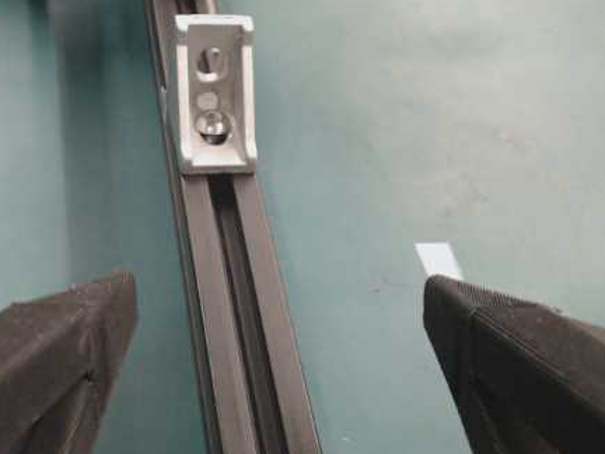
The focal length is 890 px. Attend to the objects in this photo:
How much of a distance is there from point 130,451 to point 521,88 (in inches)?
7.99

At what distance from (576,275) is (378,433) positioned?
0.289 ft

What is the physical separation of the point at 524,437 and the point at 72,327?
0.228 ft

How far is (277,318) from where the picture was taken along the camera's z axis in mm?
193

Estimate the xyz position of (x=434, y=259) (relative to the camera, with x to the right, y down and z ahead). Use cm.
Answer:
(3.9, 1.0, 26.4)

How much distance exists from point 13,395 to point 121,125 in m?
0.18

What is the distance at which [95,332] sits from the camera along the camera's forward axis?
0.14 metres

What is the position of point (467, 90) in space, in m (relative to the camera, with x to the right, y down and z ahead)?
(0.059, -0.049, 0.325)

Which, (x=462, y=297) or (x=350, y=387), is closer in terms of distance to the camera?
(x=462, y=297)

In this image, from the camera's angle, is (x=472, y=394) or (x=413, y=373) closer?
(x=472, y=394)

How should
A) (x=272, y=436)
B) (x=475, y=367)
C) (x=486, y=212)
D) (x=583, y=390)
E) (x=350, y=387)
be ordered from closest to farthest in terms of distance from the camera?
(x=583, y=390)
(x=475, y=367)
(x=272, y=436)
(x=350, y=387)
(x=486, y=212)

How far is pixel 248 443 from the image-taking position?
170 millimetres

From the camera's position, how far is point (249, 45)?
22.0 cm

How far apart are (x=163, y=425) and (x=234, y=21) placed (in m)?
0.10

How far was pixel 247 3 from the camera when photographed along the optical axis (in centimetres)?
34.0

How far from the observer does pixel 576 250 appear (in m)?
0.28

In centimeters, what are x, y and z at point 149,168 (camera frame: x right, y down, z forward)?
(-4.6, -1.8, 26.7)

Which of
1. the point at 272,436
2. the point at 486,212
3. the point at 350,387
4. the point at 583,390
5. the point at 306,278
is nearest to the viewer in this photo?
the point at 583,390

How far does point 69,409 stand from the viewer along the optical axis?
0.14 meters

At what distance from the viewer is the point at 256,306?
19.6 centimetres

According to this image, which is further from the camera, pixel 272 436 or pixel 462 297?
pixel 272 436

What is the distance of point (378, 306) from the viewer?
248mm

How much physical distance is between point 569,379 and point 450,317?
48mm
